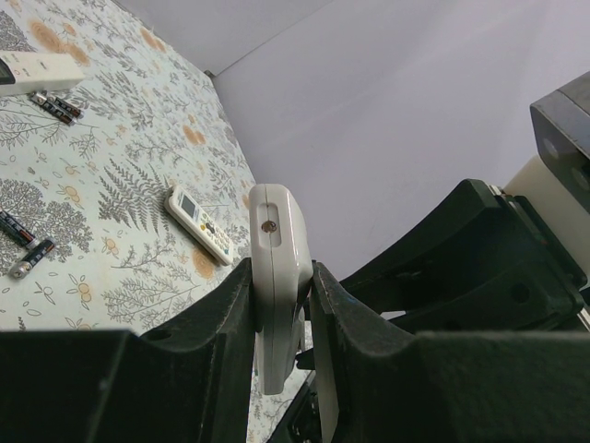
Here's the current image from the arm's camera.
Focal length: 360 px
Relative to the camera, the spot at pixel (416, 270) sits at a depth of 19.2 centimeters.
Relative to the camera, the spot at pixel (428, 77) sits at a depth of 80.7 centimeters.
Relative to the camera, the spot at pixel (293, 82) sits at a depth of 89.8 centimeters.
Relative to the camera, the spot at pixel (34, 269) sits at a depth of 26.7 centimeters.
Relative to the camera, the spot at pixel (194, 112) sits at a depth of 70.2 centimeters.
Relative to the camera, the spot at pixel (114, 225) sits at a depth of 36.5 centimeters.
